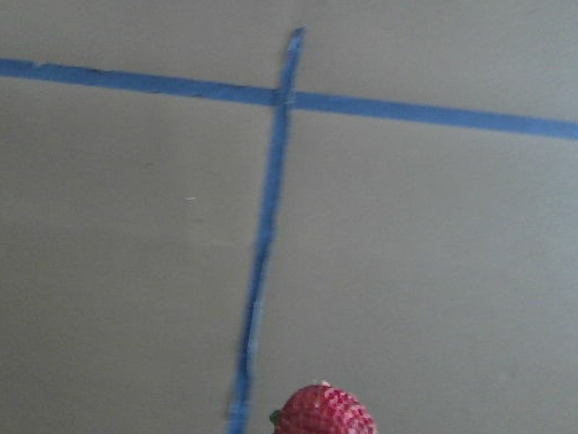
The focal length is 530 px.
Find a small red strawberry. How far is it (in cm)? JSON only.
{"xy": [322, 420], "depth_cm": 15.0}
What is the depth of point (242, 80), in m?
0.34
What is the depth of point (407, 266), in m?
0.36
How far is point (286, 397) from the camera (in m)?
0.35
